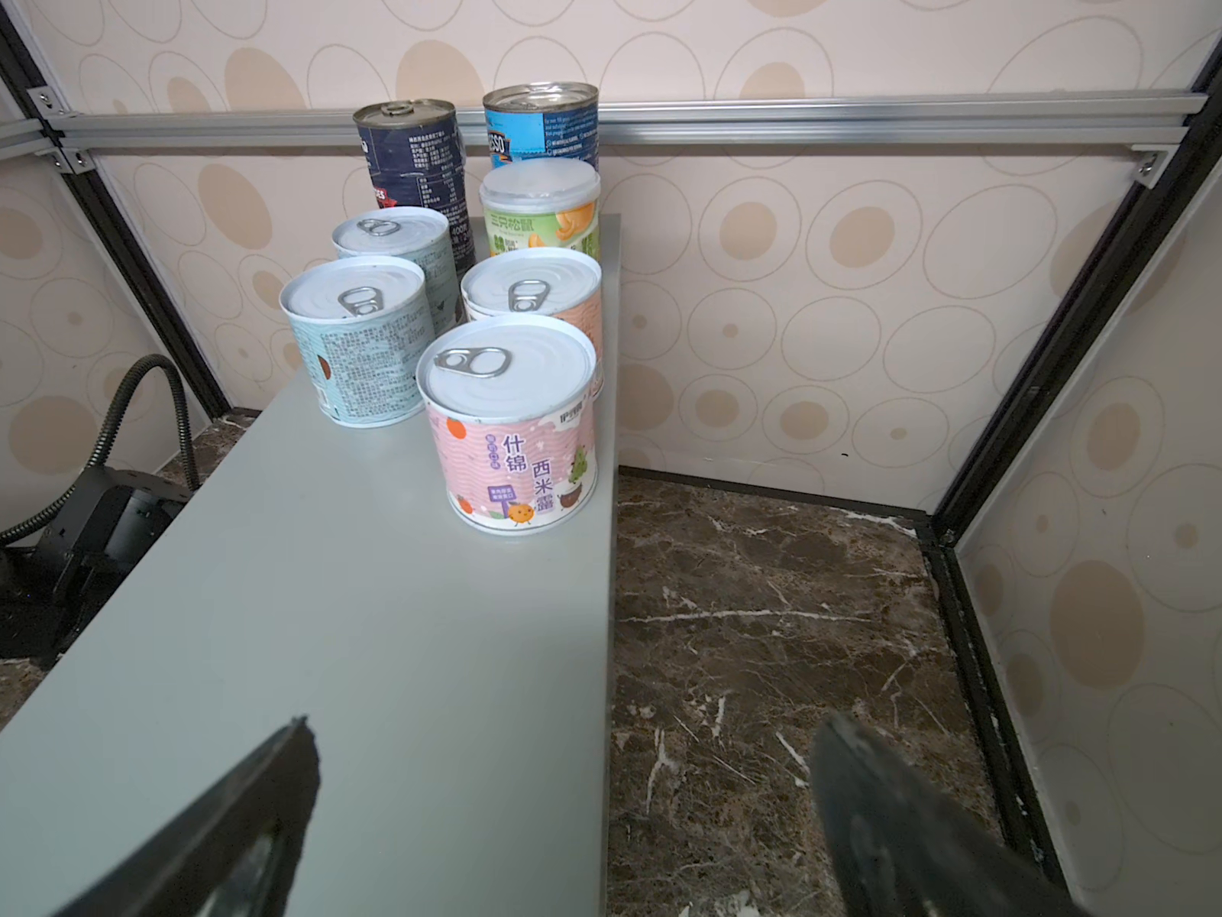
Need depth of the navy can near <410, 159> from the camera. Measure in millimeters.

Looks like 364 millimeters.

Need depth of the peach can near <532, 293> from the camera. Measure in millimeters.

Looks like 261 millimeters.

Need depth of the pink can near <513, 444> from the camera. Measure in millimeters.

Looks like 196 millimeters.

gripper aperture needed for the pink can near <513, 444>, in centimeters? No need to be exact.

6 centimeters wide.

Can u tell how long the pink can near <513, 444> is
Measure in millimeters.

About 94 millimeters, I think.

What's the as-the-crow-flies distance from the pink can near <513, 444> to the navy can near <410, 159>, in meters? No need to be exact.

Just about 0.27 meters.

